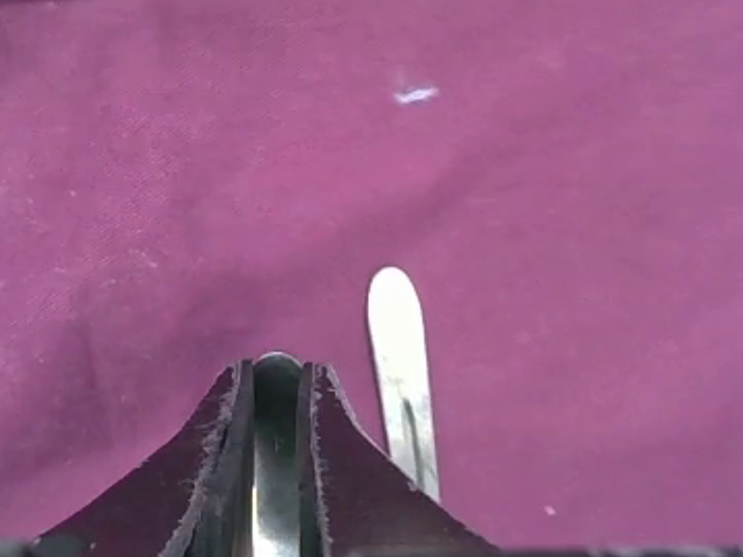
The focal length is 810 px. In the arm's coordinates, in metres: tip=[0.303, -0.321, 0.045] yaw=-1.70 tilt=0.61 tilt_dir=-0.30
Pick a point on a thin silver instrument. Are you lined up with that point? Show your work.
Thin silver instrument: pixel (394, 315)
Spot straight below the gripper: (282, 371)
Gap right in the image ≈ 0.026 m
Gap up in the image ≈ 0.000 m
Image right, in the arm's axes = (cos(yaw), sin(yaw)) = (cos(-1.70), sin(-1.70)) = (-0.129, -0.992)
Image up, in the arm's axes = (-sin(yaw), cos(yaw)) = (0.992, -0.129)
Move = gap right * image right + gap up * image up = 0.026 * (-0.129, -0.992) + 0.000 * (0.992, -0.129) = (-0.003, -0.026) m
Target = tip + move = (0.303, -0.321) + (-0.003, -0.026) = (0.300, -0.347) m
Distance to move = sqrt((-0.003)^2 + (-0.026)^2) = 0.026 m
Lined up (within 0.02 m)? 0.026 >= 0.02, so no
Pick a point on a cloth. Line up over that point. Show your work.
Cloth: pixel (36, 125)
Spot straight below the gripper: (282, 371)
Gap right in the image ≈ -0.046 m
Gap up in the image ≈ 0.043 m
Image right, in the arm's axes = (cos(yaw), sin(yaw)) = (cos(-1.70), sin(-1.70)) = (-0.129, -0.992)
Image up, in the arm's axes = (-sin(yaw), cos(yaw)) = (0.992, -0.129)
Move = gap right * image right + gap up * image up = -0.046 * (-0.129, -0.992) + 0.043 * (0.992, -0.129) = (0.049, 0.040) m
Target = tip + move = (0.303, -0.321) + (0.049, 0.040) = (0.352, -0.281) m
Distance to move = sqrt(0.049^2 + 0.040^2) = 0.063 m
Lined up before the move (within 0.02 m)? 0.063 >= 0.02, so no
